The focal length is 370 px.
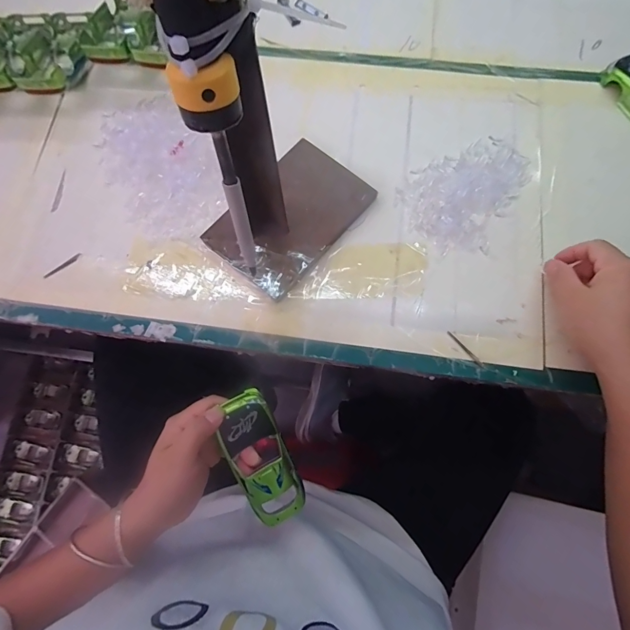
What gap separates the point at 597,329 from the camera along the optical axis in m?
0.285

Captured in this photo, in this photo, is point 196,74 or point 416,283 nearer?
point 196,74

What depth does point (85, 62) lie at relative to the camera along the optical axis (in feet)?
1.320

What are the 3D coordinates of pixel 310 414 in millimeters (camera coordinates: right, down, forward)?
(-9, 223, 824)

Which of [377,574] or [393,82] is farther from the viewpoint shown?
[393,82]

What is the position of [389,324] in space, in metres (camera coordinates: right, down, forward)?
(0.068, 0.009, 0.339)

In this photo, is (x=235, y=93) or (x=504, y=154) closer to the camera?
(x=235, y=93)

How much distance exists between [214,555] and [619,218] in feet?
1.674

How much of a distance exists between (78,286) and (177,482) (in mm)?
209

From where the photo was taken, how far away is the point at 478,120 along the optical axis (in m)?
0.394

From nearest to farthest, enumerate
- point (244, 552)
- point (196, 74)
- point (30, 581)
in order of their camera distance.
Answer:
point (196, 74)
point (30, 581)
point (244, 552)

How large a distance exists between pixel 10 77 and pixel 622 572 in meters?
0.681

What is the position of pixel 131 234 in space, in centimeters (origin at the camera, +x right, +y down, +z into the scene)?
(-18.4, -8.0, 37.0)

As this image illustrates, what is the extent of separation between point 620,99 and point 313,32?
33.8 cm

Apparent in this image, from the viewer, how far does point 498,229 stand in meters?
0.361

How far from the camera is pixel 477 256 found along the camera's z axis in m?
0.354

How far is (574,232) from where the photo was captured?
14.17 inches

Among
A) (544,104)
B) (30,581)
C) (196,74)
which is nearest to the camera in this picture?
(196,74)

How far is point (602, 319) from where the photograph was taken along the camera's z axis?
0.929 ft

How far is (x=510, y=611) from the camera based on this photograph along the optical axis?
525 mm

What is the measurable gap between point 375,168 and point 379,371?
484 mm

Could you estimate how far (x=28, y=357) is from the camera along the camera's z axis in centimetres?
110.0

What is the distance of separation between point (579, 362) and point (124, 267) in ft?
1.392
